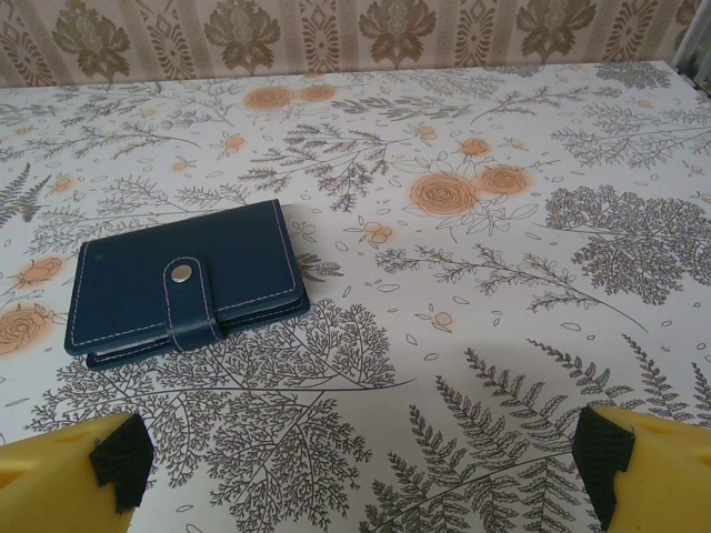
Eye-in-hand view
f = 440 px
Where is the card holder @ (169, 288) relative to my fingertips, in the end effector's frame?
Left 8.7 centimeters, down 2.1 centimeters, forward 10.6 centimeters

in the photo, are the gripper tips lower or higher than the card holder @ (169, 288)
Lower

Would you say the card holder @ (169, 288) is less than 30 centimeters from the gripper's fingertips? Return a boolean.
True

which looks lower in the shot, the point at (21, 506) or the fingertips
The point at (21, 506)

